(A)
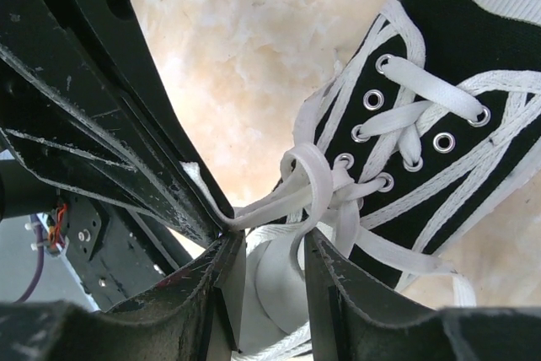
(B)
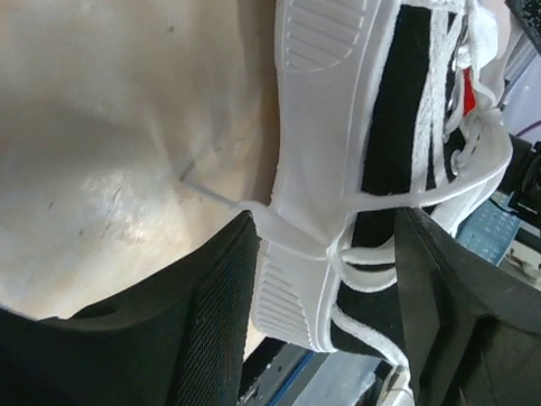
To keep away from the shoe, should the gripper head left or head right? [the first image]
left
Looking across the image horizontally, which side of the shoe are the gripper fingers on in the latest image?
left
